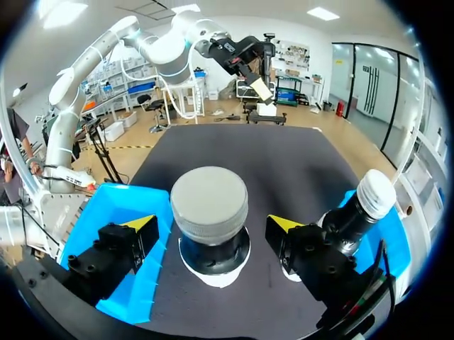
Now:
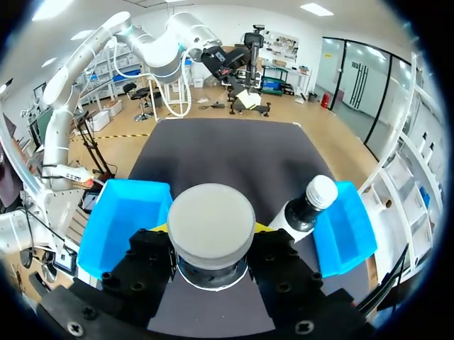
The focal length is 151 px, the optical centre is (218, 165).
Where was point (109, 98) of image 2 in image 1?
[124, 109]
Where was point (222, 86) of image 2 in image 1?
[237, 99]
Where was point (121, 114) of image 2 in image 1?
[136, 125]
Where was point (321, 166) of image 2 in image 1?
[346, 170]
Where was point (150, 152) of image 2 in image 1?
[157, 158]
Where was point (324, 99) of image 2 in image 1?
[339, 107]
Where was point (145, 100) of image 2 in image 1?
[159, 112]
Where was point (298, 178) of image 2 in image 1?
[323, 184]
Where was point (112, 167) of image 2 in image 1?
[124, 177]
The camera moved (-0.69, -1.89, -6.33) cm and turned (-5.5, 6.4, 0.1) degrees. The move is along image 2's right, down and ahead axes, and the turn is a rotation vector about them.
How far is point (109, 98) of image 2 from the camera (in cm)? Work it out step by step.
Match in image 1: (124, 109)
Lens distortion: too large to triangulate
Depth by eye: about 310.9 cm
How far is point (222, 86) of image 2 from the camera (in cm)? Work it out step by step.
Match in image 1: (237, 99)
Lens distortion: too large to triangulate
Depth by eye: about 345.9 cm
